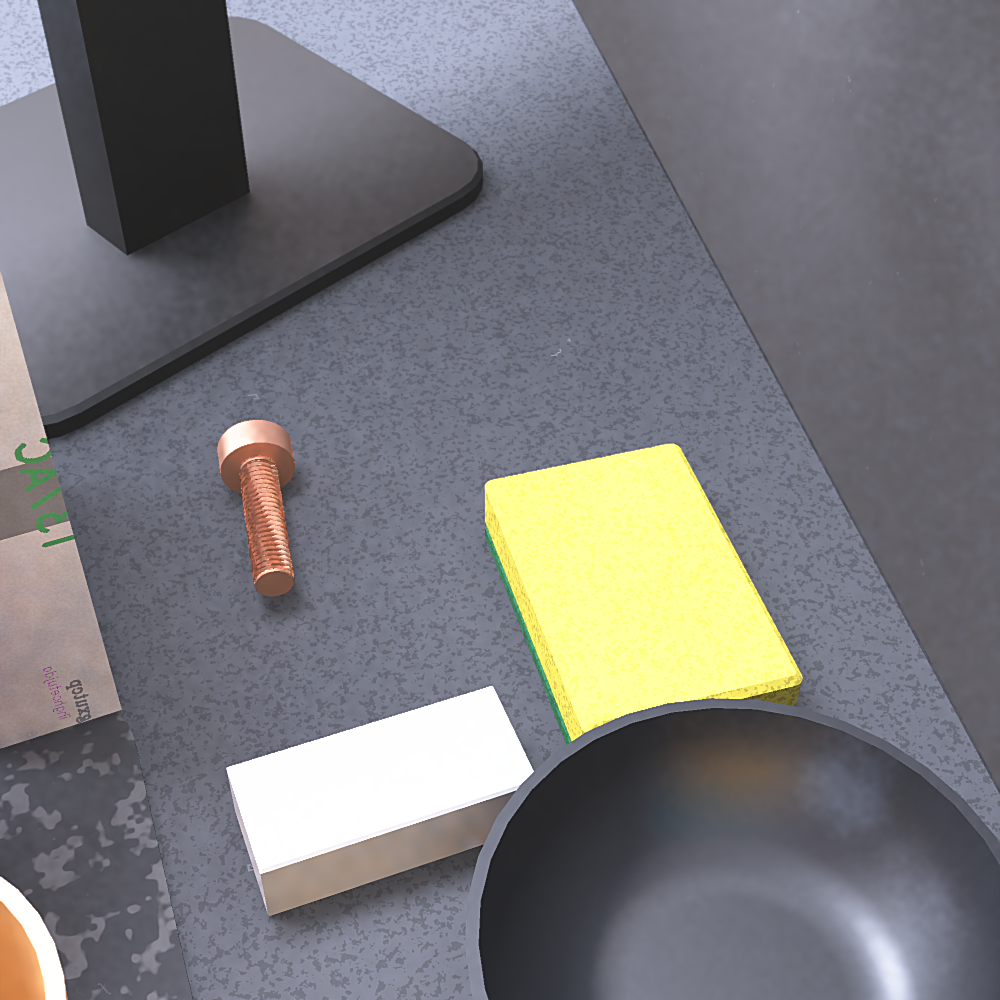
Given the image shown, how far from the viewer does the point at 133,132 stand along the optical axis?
52.6 centimetres

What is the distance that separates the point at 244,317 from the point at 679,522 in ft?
0.578

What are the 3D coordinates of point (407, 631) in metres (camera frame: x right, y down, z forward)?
(-0.027, 0.038, 0.450)

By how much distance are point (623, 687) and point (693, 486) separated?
77 mm

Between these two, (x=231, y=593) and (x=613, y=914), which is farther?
(x=231, y=593)

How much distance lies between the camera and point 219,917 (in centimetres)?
38.7

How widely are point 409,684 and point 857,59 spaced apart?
0.466 metres

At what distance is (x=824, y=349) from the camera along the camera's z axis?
86.4 centimetres

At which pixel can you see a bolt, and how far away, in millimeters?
[260, 483], 467 millimeters

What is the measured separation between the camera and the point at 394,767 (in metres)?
0.392

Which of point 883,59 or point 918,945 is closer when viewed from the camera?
point 918,945

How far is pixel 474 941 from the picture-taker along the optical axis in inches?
13.62

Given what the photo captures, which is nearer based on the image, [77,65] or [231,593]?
[231,593]

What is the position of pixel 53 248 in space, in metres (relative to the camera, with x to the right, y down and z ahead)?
(-0.159, -0.089, 0.556)

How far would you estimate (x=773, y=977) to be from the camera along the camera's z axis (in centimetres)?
37.3

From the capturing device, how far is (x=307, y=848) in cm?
37.6

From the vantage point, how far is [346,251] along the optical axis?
21.90 inches

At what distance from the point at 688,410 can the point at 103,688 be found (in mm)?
210
